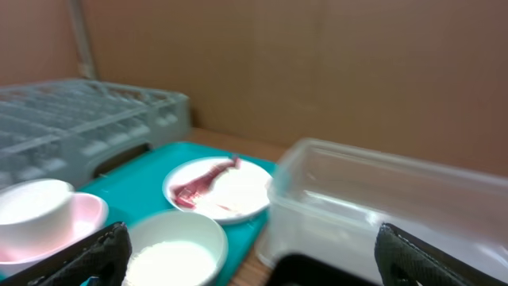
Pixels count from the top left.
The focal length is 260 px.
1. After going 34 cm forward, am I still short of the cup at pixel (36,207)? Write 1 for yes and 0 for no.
0
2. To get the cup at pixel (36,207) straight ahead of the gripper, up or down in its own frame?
down
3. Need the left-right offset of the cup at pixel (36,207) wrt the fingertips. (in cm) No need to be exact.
left: 23
